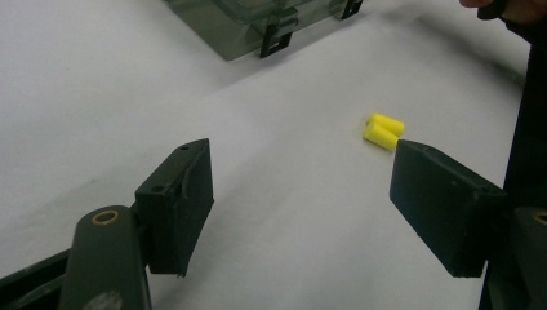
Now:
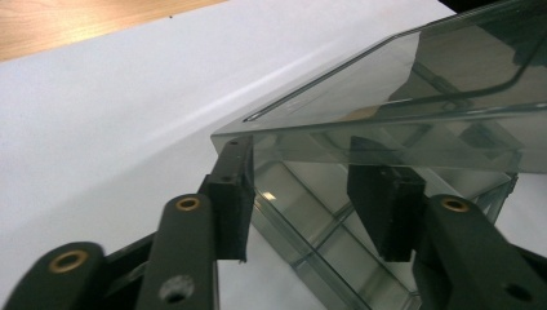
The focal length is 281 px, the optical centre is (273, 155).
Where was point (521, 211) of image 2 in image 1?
[385, 34]
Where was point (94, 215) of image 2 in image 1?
out of view
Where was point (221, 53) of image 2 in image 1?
out of view
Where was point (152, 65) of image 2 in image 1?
out of view
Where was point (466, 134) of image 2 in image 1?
moved
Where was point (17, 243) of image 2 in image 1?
out of view
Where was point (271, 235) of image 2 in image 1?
out of view
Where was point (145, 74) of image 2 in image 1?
out of view
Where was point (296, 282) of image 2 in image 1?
[171, 15]
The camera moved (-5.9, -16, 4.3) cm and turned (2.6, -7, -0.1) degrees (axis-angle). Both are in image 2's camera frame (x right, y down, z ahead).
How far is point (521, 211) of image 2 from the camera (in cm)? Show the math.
Match in image 1: (385, 34)
Lens distortion: small
Corrected for the turn = (385, 34) rotated by (-2.6, 7, 0.1) degrees = (425, 43)
Disparity in y = 43 - 211 = -168 px
Pixels from centre = 43 - 155 = -112 px
Depth = (focal length * move down - pixels from centre * move ahead) / disparity = (281 * (-16) - (-112) * 4.3) / (-168) = (-4496 - (-481.6)) / (-168) = -4014.4 / (-168) = 23.9 cm
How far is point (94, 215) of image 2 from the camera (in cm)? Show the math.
Match in image 1: out of view, so can't triangulate
Depth ≈ 15.3 cm
